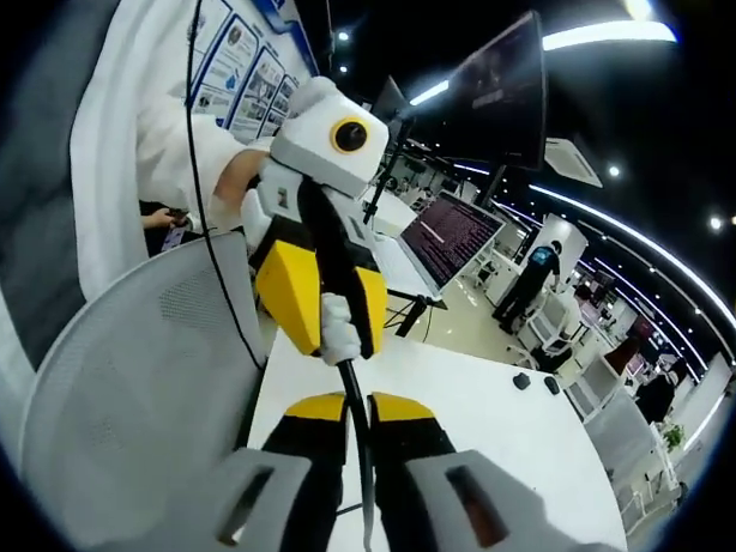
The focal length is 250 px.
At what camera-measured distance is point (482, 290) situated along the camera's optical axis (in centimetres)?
423.7

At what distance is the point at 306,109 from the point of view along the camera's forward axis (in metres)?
0.14

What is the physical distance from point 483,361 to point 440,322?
1854 millimetres

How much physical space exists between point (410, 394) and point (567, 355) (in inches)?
108.66

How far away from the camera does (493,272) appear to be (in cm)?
406.6

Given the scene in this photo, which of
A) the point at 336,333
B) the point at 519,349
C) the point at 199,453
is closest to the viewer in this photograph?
the point at 336,333

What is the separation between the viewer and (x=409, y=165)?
4973 mm

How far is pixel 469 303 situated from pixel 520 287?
31.89 inches

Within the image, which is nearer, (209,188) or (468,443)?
(209,188)

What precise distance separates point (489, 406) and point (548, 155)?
11.210ft

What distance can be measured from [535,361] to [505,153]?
9.246 feet

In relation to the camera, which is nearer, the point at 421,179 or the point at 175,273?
the point at 175,273

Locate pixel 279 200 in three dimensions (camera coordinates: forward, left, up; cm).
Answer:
(13.0, 4.9, 4.2)

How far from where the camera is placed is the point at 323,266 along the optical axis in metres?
0.15

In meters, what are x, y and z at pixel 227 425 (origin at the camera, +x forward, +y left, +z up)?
(0.267, 0.197, -0.209)

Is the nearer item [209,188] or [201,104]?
[209,188]

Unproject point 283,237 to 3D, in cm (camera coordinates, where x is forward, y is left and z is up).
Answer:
(11.0, 3.9, 1.8)

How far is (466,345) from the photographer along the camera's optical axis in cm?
237.1

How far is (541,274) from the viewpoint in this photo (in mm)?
2869

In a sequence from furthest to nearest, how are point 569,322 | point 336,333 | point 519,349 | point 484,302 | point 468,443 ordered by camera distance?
point 484,302 > point 519,349 > point 569,322 > point 468,443 > point 336,333

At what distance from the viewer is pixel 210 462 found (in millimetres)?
206

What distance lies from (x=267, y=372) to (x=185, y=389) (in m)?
0.19

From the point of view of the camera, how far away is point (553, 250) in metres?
2.76
